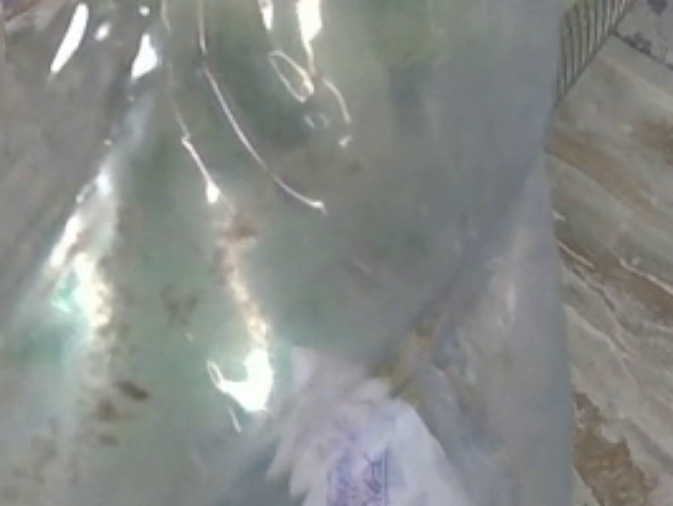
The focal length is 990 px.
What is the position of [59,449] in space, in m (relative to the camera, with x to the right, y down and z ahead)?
(-0.017, 0.012, 0.061)

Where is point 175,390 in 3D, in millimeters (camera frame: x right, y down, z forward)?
(-10, 9, 63)

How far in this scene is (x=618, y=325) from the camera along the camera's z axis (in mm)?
472

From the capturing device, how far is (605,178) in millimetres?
514

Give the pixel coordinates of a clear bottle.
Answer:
(193, 254)

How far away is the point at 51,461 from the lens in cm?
6.0

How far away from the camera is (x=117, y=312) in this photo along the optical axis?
0.064m

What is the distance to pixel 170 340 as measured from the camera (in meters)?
0.064

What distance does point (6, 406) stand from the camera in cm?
6.2

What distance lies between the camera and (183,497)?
61mm

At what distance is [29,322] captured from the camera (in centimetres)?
6.3

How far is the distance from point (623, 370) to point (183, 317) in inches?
16.55
